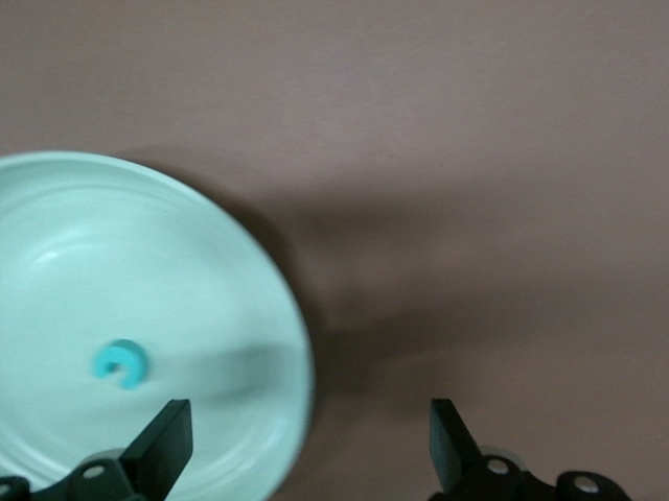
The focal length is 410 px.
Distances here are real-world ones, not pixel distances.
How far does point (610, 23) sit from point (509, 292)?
125 millimetres

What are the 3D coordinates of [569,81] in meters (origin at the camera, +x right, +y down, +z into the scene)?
(0.102, -0.077, 0.177)

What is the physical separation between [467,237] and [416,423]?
0.101 meters

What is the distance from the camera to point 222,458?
207 millimetres

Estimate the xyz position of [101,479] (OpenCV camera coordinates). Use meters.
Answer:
(-0.059, 0.056, 0.100)

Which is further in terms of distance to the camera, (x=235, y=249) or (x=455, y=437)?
(x=235, y=249)

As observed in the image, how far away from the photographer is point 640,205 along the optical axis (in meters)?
0.188

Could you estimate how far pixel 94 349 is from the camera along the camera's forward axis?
0.201 meters

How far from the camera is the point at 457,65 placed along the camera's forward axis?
0.176 m

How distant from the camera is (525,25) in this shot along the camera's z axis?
17.3cm

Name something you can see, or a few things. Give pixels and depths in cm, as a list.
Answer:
- green plate (209, 270): 19.0 cm

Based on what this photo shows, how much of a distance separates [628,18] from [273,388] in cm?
22.9

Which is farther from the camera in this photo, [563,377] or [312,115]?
[563,377]

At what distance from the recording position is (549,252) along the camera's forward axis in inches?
7.60

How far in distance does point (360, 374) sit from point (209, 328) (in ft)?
0.258

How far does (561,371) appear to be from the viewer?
20.6 cm

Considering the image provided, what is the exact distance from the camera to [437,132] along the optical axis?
0.182 m
